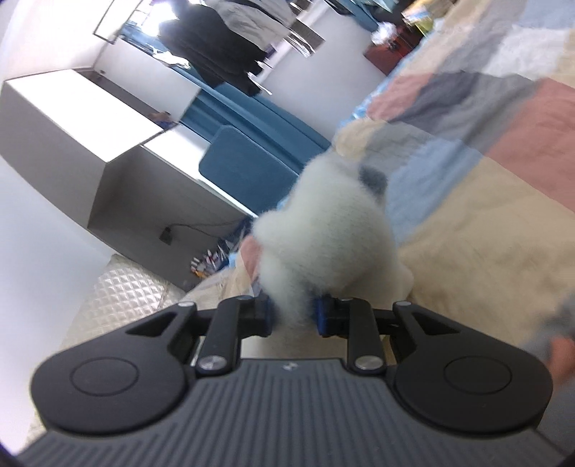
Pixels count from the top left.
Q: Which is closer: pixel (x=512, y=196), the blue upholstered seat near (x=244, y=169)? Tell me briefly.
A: Pixel (x=512, y=196) sits closer.
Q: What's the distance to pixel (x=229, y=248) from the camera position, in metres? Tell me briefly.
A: Maybe 1.62 m.
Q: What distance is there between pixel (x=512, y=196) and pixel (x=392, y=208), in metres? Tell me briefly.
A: I get 0.21 m.
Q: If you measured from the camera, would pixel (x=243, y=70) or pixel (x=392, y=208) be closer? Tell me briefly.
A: Pixel (x=392, y=208) is in front.
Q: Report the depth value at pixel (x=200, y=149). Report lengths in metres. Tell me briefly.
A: Approximately 2.01 m.
